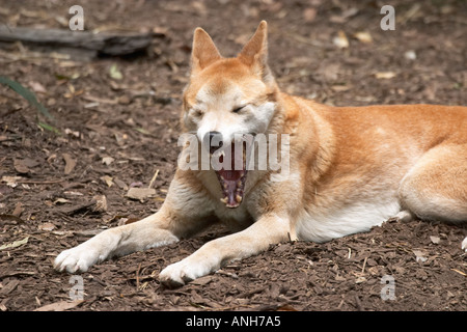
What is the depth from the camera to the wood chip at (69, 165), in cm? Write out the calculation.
Opposite edges: (66, 153), (68, 174)
Physical size across the line of sight ~ 21.1 cm
Size in pixels = sqrt((68 - 66)**2 + (174 - 153)**2) = 21 px
Focal length ~ 630 px
Depth = focal length * physical size / size in pixels = 630 * 21.1 / 21 = 633.0 cm
